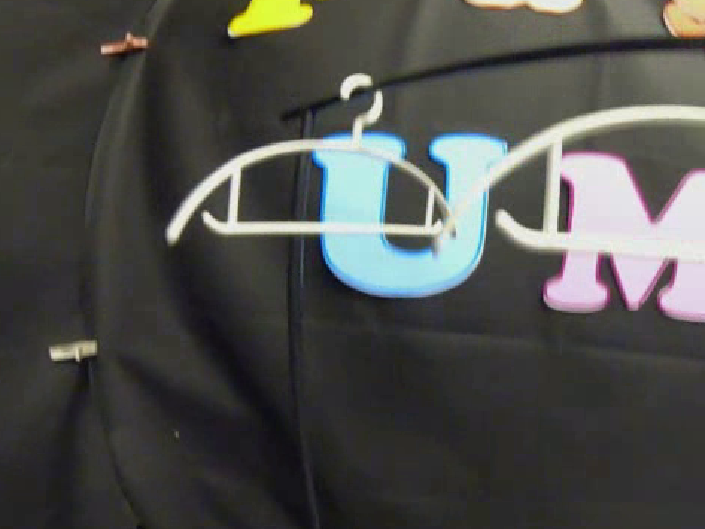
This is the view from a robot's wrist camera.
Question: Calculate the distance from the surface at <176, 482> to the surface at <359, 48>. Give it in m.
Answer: Roughly 1.079 metres in a straight line.

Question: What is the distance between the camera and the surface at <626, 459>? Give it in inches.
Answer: Approximately 27.4 inches.

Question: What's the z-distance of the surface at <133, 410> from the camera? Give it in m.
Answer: 0.962 metres from the camera.

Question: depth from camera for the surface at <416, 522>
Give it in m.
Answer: 0.812 metres from the camera.

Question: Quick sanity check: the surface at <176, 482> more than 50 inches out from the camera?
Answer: no

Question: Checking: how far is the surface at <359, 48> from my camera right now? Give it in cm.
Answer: It's roughly 81.7 centimetres from the lens.

